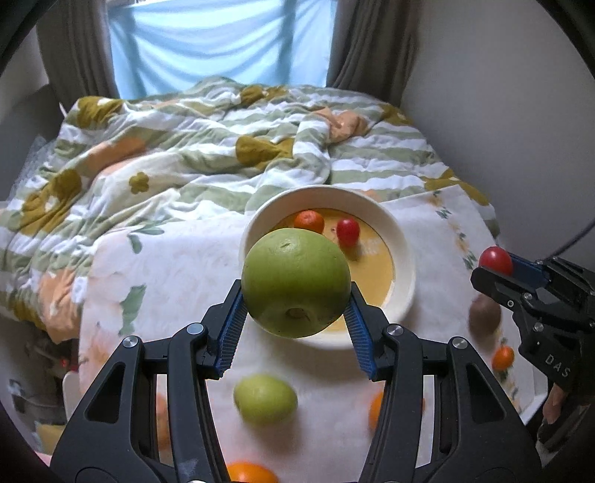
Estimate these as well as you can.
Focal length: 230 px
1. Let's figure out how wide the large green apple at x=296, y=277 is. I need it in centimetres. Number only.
4.7
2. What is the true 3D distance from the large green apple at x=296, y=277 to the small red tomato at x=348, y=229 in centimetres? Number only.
18.9
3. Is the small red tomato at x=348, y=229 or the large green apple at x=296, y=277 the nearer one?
large green apple
